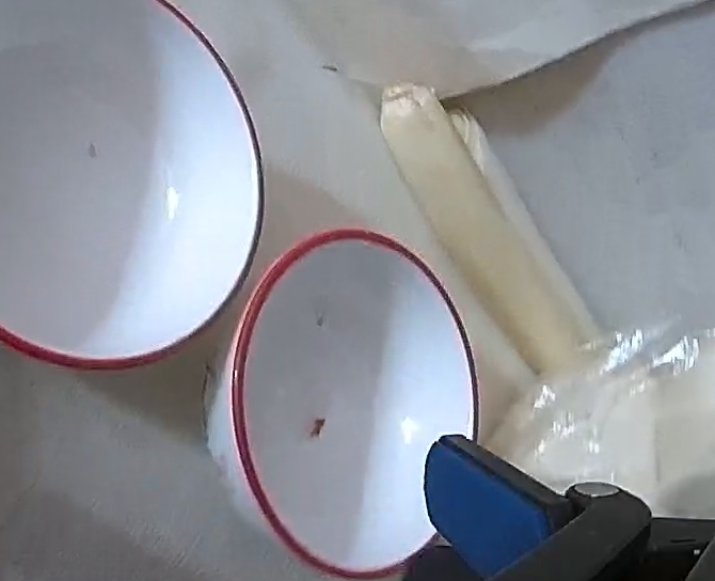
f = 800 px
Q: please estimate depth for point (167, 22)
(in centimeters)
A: About 17.2 cm.
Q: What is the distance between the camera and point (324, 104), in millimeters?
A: About 250 mm.
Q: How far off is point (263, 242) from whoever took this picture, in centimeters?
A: About 22.5 cm.
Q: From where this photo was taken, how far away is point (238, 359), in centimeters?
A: About 17.0 cm.
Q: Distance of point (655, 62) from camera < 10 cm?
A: Nope.
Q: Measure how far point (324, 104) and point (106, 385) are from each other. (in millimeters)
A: About 117 mm.
